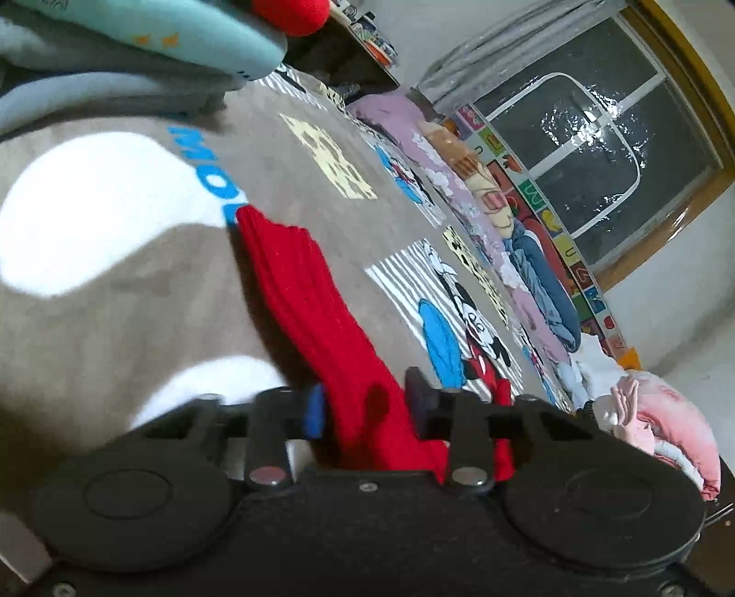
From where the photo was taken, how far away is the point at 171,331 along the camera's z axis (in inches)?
4.42

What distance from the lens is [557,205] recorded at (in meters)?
1.609

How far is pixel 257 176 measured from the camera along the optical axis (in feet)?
0.753

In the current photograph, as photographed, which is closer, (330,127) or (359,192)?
(359,192)

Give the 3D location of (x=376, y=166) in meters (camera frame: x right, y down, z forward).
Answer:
(0.014, -0.251, 0.632)

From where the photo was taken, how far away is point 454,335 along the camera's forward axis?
38.0 centimetres

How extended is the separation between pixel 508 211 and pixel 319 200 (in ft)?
4.159

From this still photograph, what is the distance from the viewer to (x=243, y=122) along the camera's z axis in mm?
264

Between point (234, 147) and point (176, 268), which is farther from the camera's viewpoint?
point (234, 147)

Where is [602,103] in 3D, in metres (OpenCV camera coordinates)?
(1.312, -1.079, 1.359)

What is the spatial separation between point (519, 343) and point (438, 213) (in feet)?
1.394

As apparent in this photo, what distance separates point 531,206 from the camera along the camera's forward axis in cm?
161.7

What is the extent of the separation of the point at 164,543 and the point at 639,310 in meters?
2.254

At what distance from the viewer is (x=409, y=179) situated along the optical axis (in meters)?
0.868

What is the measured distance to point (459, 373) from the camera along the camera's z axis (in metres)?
0.318

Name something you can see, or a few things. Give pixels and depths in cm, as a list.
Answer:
- red knitted garment (313, 299): 17.1 cm
- grey Mickey Mouse blanket (115, 294): 9.9 cm

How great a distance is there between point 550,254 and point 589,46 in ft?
4.321

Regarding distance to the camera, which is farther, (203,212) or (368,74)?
(368,74)
